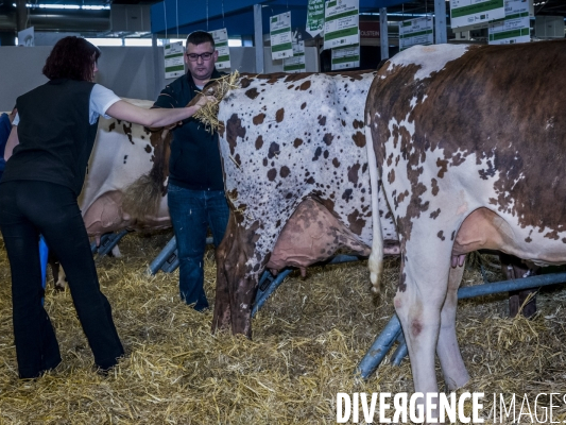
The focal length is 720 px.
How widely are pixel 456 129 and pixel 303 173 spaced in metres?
1.21

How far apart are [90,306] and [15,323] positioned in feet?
1.38

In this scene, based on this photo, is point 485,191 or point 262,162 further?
point 262,162

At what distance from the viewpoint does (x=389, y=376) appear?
3448 millimetres

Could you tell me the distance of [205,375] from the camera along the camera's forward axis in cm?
345

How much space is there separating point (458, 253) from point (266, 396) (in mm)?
1052

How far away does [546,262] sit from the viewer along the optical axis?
2.88m

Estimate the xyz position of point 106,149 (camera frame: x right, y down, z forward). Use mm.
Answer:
(-1422, -510, 5827)

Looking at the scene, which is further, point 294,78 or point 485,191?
point 294,78

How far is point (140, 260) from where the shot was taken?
7.18 m

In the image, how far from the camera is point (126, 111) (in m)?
3.57

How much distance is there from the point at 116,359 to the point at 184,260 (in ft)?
4.40

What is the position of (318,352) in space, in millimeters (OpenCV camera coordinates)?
(177, 704, 3627)

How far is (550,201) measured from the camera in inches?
105

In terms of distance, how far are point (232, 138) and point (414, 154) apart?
136 cm

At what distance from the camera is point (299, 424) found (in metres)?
2.96

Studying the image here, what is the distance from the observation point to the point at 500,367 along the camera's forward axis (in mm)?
3505

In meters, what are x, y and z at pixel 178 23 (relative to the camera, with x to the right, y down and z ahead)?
(-1.40, -2.54, 9.72)

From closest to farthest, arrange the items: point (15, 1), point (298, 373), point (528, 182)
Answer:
point (528, 182), point (298, 373), point (15, 1)

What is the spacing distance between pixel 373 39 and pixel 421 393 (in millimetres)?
5093

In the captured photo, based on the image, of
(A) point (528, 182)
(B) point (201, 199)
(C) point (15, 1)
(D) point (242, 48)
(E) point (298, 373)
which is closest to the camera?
(A) point (528, 182)

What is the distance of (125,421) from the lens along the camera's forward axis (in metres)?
3.12
